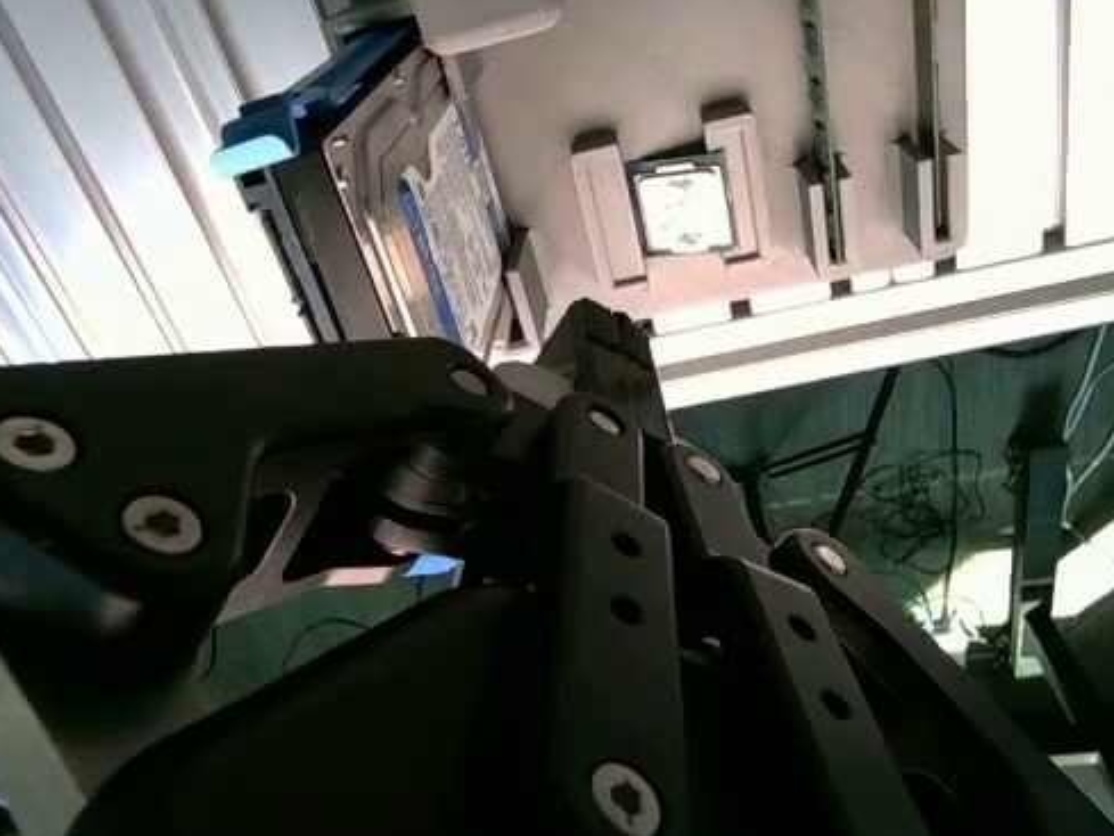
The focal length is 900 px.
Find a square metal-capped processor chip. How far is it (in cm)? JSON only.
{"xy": [682, 194], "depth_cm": 32.6}
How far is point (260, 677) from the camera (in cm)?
174.3
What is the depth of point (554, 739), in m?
0.068
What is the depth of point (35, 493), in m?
0.071
